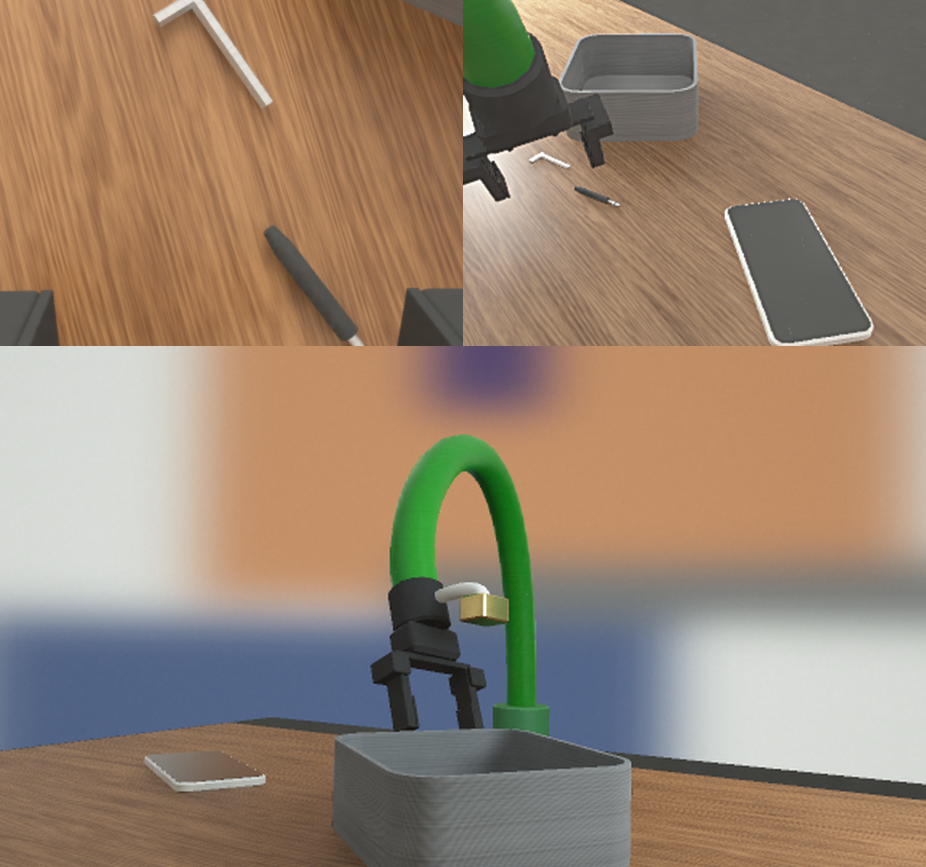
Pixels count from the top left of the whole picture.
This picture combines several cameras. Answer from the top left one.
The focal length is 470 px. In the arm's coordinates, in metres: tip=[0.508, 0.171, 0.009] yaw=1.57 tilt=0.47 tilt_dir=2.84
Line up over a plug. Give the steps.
Plug: pixel (319, 294)
Spot straight below the gripper: (193, 295)
Offset right in the picture ≈ 0.037 m
Offset up in the picture ≈ 0.001 m
Picture right, in the arm's axes = (cos(yaw), sin(yaw)) = (cos(1.57), sin(1.57)) = (0.001, 1.000)
Picture up, in the arm's axes = (-sin(yaw), cos(yaw)) = (-1.000, 0.001)
Move = offset right * picture right + offset up * picture up = 0.037 * (0.001, 1.000) + 0.001 * (-1.000, 0.001) = (-0.001, 0.037) m
Goal = tip + move = (0.508, 0.171) + (-0.001, 0.037) = (0.507, 0.208) m
Distance to move = sqrt((-0.001)^2 + 0.037^2) = 0.037 m
Lined up before moving (within 0.02 m)? 0.037 >= 0.02, so no
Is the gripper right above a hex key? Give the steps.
Hex key: pixel (218, 37)
Spot straight below the gripper: (193, 295)
Offset right in the picture ≈ 0.009 m
Offset up in the picture ≈ 0.079 m
Picture right, in the arm's axes = (cos(yaw), sin(yaw)) = (cos(1.57), sin(1.57)) = (0.001, 1.000)
Picture up, in the arm's axes = (-sin(yaw), cos(yaw)) = (-1.000, 0.001)
Move = offset right * picture right + offset up * picture up = 0.009 * (0.001, 1.000) + 0.079 * (-1.000, 0.001) = (-0.079, 0.009) m
Goal = tip + move = (0.508, 0.171) + (-0.079, 0.009) = (0.429, 0.180) m
Distance to move = sqrt((-0.079)^2 + 0.009^2) = 0.080 m
Lined up (within 0.02 m)? 0.080 >= 0.02, so no
